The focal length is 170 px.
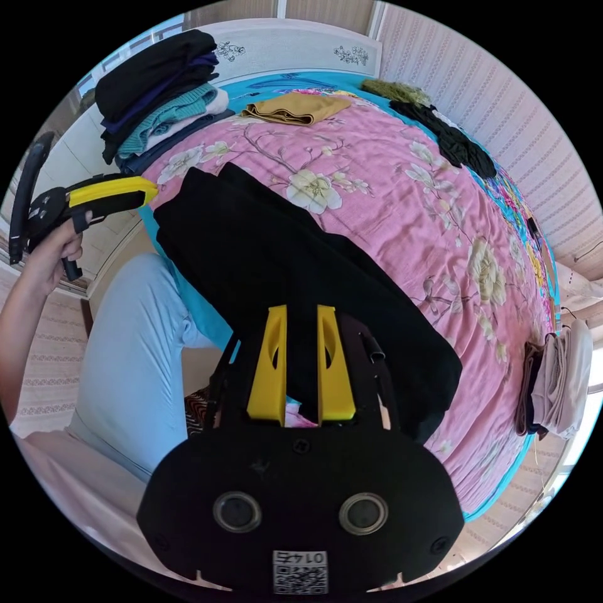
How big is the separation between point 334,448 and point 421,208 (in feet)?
1.434

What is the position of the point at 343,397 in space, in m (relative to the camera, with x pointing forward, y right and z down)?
(0.063, 0.017, 0.035)

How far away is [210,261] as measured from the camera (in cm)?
21.9

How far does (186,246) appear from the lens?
8.75 inches

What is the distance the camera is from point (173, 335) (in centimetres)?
28.4

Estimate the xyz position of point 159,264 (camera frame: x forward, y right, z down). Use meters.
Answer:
(0.286, -0.295, -0.091)

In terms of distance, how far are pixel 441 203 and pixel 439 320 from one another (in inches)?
12.30

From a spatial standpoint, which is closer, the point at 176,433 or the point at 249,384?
the point at 249,384

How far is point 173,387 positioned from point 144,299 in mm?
169

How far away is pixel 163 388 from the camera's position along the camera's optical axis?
226 mm

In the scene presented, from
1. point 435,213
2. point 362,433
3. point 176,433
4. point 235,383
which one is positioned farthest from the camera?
point 435,213

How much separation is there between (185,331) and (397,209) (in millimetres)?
496

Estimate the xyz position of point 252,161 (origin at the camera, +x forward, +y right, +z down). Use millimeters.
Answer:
(274, -100, -297)

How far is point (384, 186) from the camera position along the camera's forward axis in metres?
0.289

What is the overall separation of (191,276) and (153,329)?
4.99 inches

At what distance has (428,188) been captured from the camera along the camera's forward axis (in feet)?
1.020

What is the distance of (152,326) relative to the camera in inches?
9.52

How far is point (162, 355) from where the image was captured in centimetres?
24.6

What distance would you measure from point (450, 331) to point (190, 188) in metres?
0.531

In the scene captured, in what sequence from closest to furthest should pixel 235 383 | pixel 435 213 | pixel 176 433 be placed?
pixel 235 383, pixel 176 433, pixel 435 213

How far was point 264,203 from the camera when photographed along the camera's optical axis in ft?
0.784

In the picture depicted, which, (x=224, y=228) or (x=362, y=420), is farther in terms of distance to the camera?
(x=224, y=228)

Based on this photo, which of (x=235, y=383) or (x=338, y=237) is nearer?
(x=235, y=383)
